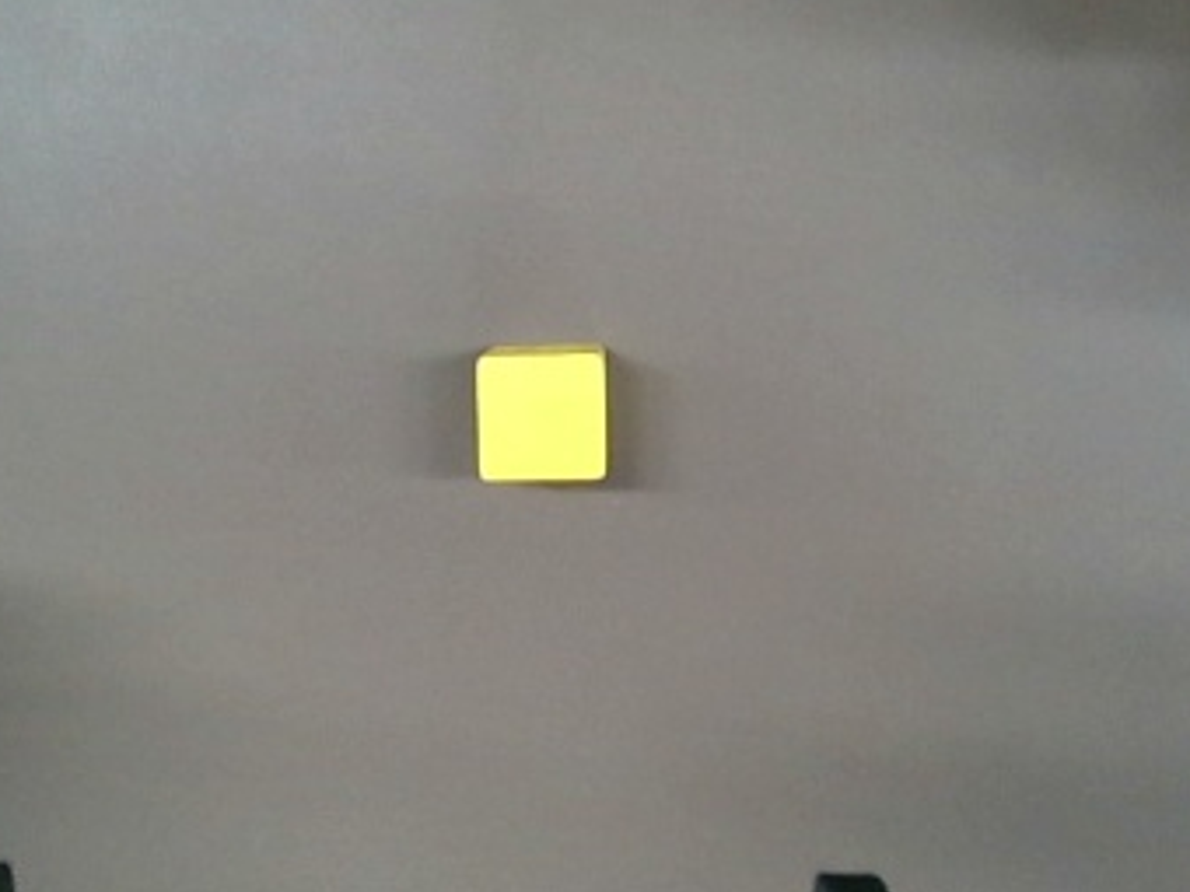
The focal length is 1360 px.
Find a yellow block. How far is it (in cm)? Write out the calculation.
Location: (544, 393)
Opposite edges: (542, 348), (542, 480)
Size in the image = 480 - 348 = 132 px
True size ≈ 5.2 cm
Depth = focal length * true size / size in the image = 1360 * 5.2 / 132 = 53.6 cm
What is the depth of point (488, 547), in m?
0.59
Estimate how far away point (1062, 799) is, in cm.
58.7
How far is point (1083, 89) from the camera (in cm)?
54.6
